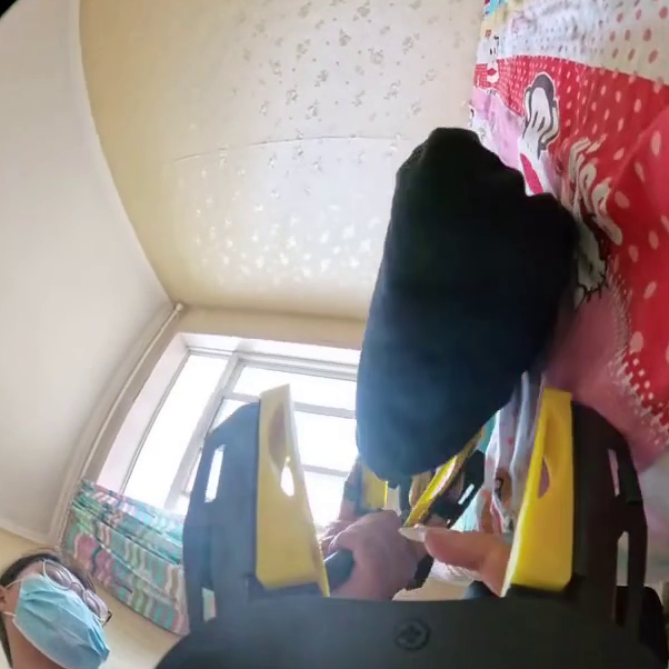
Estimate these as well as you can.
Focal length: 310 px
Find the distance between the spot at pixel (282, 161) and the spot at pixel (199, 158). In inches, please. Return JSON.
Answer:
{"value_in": 20.3}
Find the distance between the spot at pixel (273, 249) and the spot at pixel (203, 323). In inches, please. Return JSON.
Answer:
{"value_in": 34.8}
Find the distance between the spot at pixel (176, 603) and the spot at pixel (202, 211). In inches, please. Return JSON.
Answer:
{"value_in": 82.2}
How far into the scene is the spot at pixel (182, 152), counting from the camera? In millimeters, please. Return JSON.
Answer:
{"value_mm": 1579}
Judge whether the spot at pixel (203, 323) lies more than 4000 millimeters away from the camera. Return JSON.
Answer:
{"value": false}
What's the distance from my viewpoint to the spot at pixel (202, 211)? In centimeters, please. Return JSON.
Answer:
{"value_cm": 185.1}
